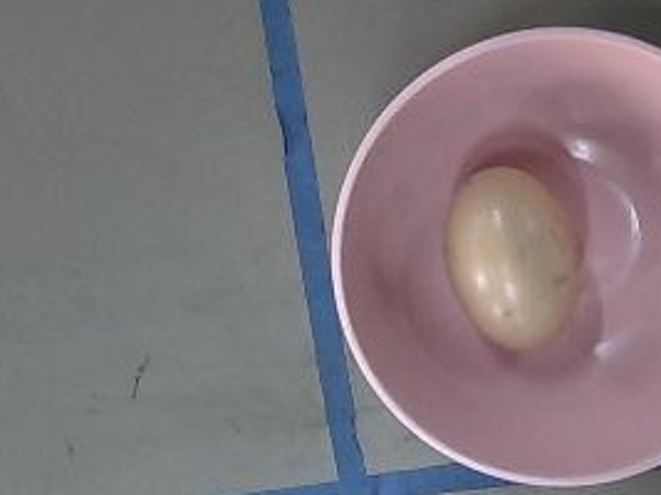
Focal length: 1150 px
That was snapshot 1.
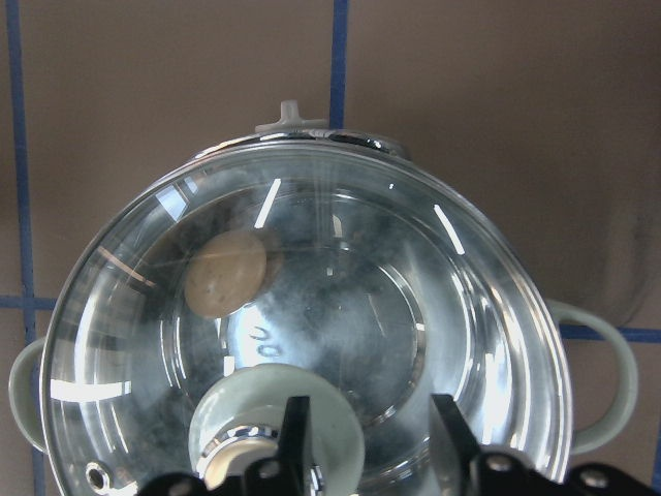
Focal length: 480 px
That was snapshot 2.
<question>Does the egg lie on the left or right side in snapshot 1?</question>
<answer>Right.</answer>
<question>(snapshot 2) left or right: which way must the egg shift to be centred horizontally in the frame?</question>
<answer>Right.</answer>
